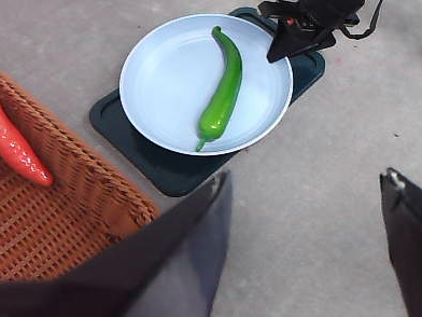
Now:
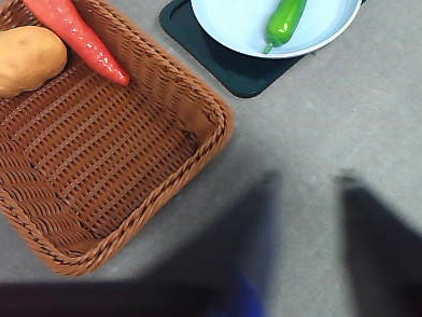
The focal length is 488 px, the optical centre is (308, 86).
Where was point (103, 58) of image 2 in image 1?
[26, 158]
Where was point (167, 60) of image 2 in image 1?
[94, 161]
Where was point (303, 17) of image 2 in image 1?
[234, 112]
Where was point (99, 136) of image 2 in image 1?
[15, 241]
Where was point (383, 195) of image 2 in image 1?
[315, 297]
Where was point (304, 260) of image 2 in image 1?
out of view
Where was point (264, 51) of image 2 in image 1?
[196, 147]
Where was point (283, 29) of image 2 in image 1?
[215, 125]
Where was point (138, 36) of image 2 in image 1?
[65, 135]
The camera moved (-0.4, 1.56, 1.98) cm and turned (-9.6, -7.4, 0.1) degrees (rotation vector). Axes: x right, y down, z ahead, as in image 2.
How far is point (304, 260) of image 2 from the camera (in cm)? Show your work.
In image 1: out of view, so can't triangulate
Depth by eye ~ 45.1 cm
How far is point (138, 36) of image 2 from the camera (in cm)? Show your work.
In image 1: (65, 135)
Lens distortion: small
Corrected for the turn = (65, 135) rotated by (9.6, 7.4, -0.1) degrees = (140, 53)
Parallax in y = 53 - 36 = 17 px
Pixels from centre = 53 - 86 = -33 px
Depth = (focal length * move down - pixels from centre * move ahead) / parallax = (488 * 1.56 - (-33) * 1.98) / 17 = (761.28 - (-65.34)) / 17 = 826.62 / 17 = 48.6 cm
